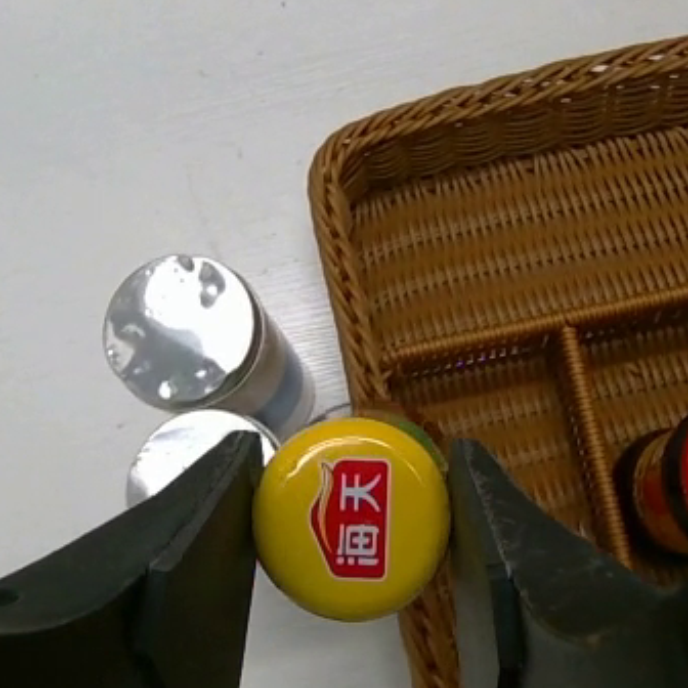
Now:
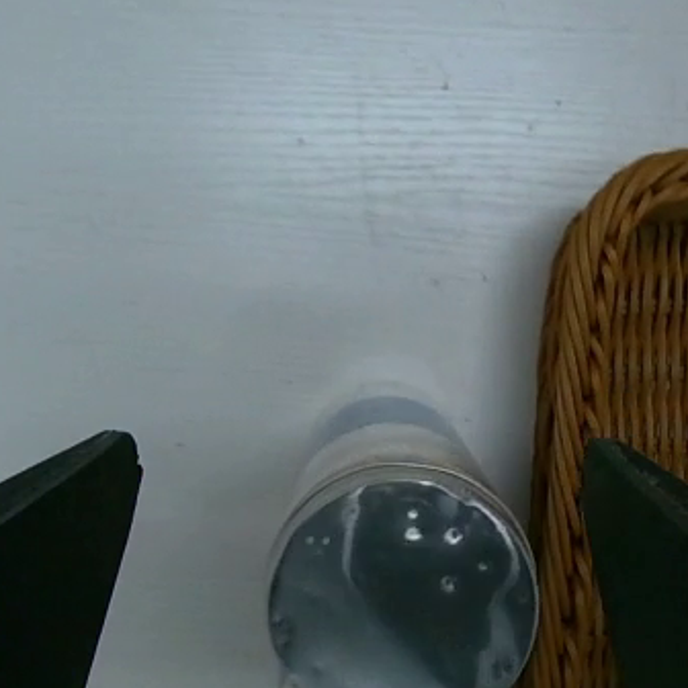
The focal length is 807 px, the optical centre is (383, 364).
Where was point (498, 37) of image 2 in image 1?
[263, 119]
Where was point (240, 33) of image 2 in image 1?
[107, 164]
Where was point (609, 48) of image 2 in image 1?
[333, 104]
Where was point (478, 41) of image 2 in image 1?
[251, 125]
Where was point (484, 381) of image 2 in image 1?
[314, 323]
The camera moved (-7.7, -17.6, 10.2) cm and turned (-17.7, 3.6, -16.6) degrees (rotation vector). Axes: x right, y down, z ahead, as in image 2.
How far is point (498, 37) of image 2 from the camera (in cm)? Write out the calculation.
In image 1: (263, 119)
Lens distortion: small
With the camera's turn undone = (263, 119) rotated by (17.7, -3.6, 16.6) degrees = (315, -232)
Shift in y = -232 - 37 = -269 px
Pixels from centre = -232 - 364 = -596 px
Depth = (focal length × move down - pixels from centre × move ahead) / shift = (807 × (-17.6) - (-596) × 10.2) / (-269) = (-14203.2 - (-6079.2)) / (-269) = -8124 / (-269) = 30.2 cm
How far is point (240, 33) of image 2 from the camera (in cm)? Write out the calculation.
In image 1: (107, 164)
Lens distortion: small
With the camera's turn undone = (107, 164) rotated by (17.7, -3.6, 16.6) degrees = (123, -236)
Shift in y = -236 - 33 = -269 px
Pixels from centre = -236 - 364 = -600 px
Depth = (focal length × move down - pixels from centre × move ahead) / shift = (807 × (-17.6) - (-600) × 10.2) / (-269) = (-14203.2 - (-6120)) / (-269) = -8083.2 / (-269) = 30.0 cm
